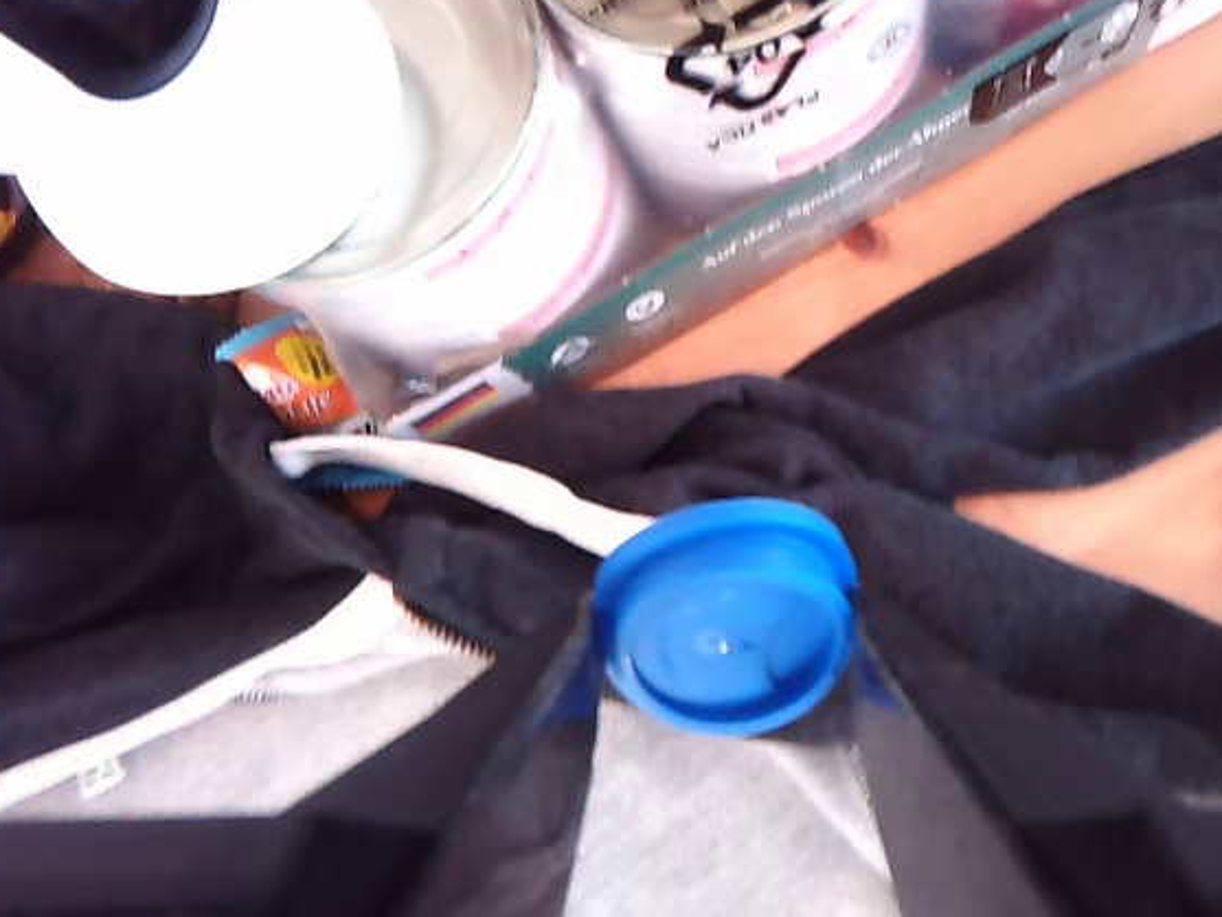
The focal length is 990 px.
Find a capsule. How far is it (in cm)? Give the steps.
Location: (725, 613)
Opposite edges: (595, 617), (854, 617)
Size in the image = 854 - 595 = 259 px
Actual size ≈ 3.0 cm
Distance = focal length · actual size / size in the image = 990 · 3.0 / 259 = 11.5 cm
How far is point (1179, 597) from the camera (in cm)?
27.1
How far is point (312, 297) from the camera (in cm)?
23.5
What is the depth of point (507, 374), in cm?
28.6
